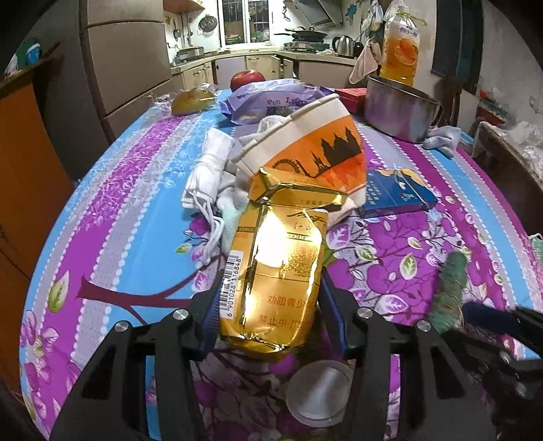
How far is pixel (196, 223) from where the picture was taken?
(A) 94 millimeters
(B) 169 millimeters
B
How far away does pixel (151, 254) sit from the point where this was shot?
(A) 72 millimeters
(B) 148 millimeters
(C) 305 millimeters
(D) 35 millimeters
B
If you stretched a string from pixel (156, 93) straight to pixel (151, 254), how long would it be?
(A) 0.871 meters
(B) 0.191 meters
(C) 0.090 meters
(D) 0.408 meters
A
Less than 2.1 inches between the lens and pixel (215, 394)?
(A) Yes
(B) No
B
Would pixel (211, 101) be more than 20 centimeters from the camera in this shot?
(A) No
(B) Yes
B
